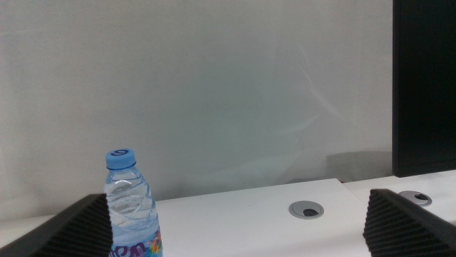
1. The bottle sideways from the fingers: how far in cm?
Estimate: 10.8 cm to the left.
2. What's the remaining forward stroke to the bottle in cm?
Something like 19.4 cm.
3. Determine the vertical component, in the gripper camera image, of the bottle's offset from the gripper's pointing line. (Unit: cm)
Offset is 16.8 cm down.
